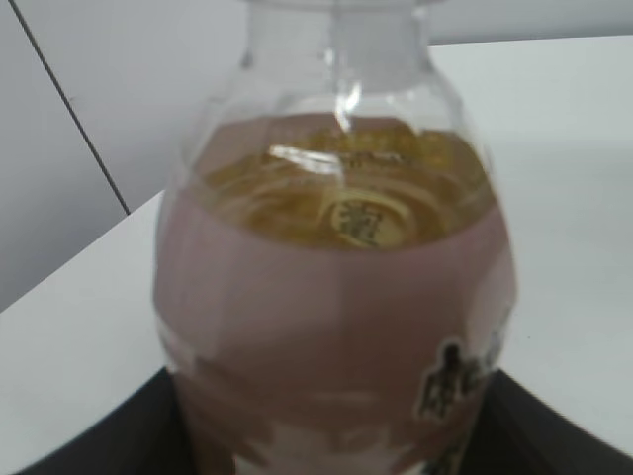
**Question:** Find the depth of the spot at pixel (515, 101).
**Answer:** The camera is separated from the spot at pixel (515, 101) by 472 mm.

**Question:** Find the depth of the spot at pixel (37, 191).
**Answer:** The camera is separated from the spot at pixel (37, 191) by 471 mm.

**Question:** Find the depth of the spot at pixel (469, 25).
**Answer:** The camera is separated from the spot at pixel (469, 25) by 622 mm.

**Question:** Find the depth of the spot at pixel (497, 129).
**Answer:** The camera is separated from the spot at pixel (497, 129) by 436 mm.

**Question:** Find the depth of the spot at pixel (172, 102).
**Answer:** The camera is separated from the spot at pixel (172, 102) by 566 mm.

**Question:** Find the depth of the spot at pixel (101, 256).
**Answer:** The camera is separated from the spot at pixel (101, 256) by 406 mm.

